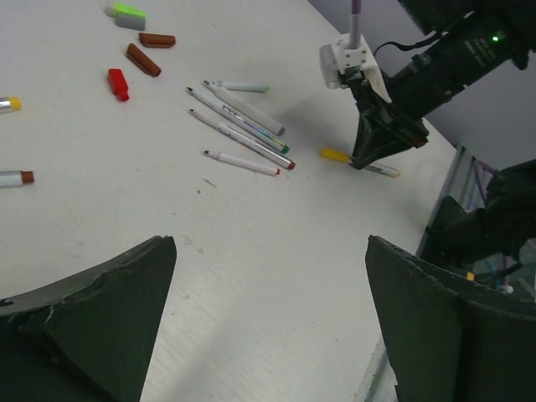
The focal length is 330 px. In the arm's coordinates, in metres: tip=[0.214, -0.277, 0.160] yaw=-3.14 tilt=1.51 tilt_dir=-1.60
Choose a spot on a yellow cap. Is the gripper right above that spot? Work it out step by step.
Yellow cap: at (15, 102)
Going straight down, the gripper lands at: (185, 321)
Gap right in the picture ~ -0.169 m
Gap up in the picture ~ 0.143 m
Picture right, in the arm's axes = (cos(yaw), sin(yaw)) = (cos(-3.14), sin(-3.14)) = (-1.000, -0.002)
Picture up, in the arm's axes = (-sin(yaw), cos(yaw)) = (0.002, -1.000)
Move = gap right * picture right + gap up * picture up = -0.169 * (-1.000, -0.002) + 0.143 * (0.002, -1.000) = (0.169, -0.143) m
New position = tip + move = (0.214, -0.277) + (0.169, -0.143) = (0.383, -0.420) m
Distance to move = sqrt(0.169**2 + (-0.143)**2) = 0.221 m
Lined up (within 0.02 m)? 0.221 >= 0.02, so no
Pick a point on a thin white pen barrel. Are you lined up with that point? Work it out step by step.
Thin white pen barrel: at (254, 113)
Going straight down, the gripper lands at: (185, 321)
Gap right in the picture ~ 0.038 m
Gap up in the picture ~ 0.246 m
Picture right, in the arm's axes = (cos(yaw), sin(yaw)) = (cos(-3.14), sin(-3.14)) = (-1.000, -0.002)
Picture up, in the arm's axes = (-sin(yaw), cos(yaw)) = (0.002, -1.000)
Move = gap right * picture right + gap up * picture up = 0.038 * (-1.000, -0.002) + 0.246 * (0.002, -1.000) = (-0.038, -0.246) m
New position = tip + move = (0.214, -0.277) + (-0.038, -0.246) = (0.176, -0.523) m
Distance to move = sqrt((-0.038)**2 + (-0.246)**2) = 0.249 m
Lined up (within 0.02 m)? 0.249 >= 0.02, so no
